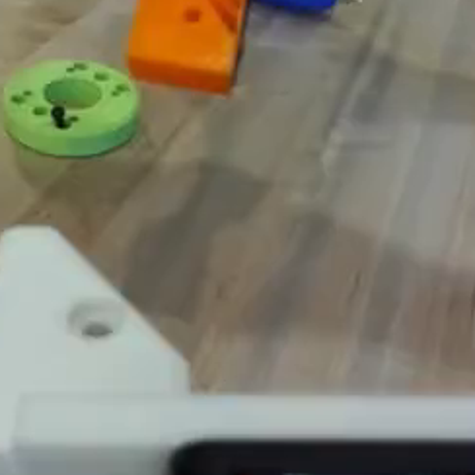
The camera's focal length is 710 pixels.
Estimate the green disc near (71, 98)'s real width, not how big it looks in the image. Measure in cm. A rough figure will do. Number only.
8

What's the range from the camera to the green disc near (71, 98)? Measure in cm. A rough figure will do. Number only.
48

